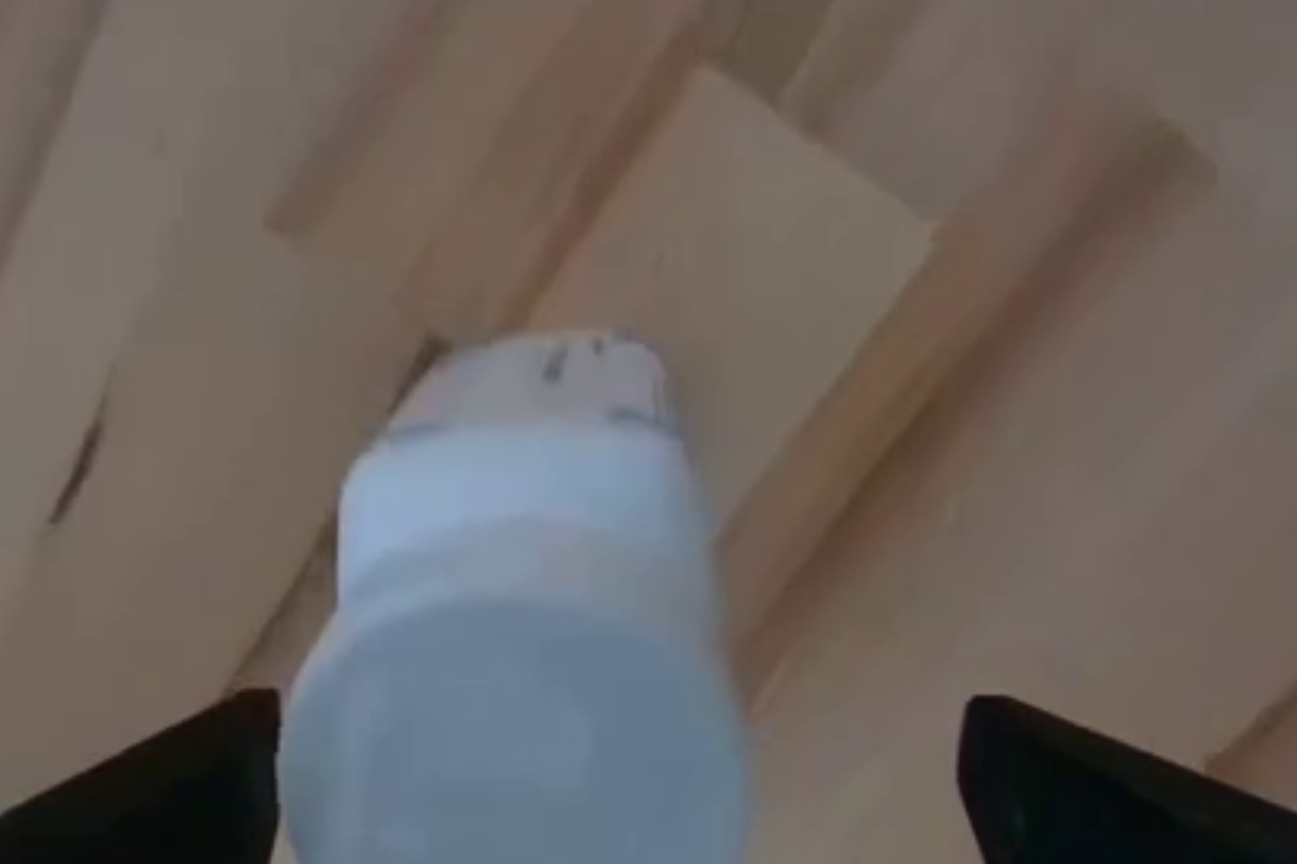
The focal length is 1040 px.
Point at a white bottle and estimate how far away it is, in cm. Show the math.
Location: (517, 734)
Edge pixels: (293, 687), (720, 640)
Span in pixels = sqrt((720 - 293)^2 + (687 - 640)^2) = 430 px
Physical span ≈ 3.6 cm
Depth = focal length * physical span / span in pixels = 1040 * 3.6 / 430 = 8.7 cm
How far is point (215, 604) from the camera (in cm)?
17.3
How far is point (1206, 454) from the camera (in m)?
0.15
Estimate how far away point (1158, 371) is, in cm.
15.0
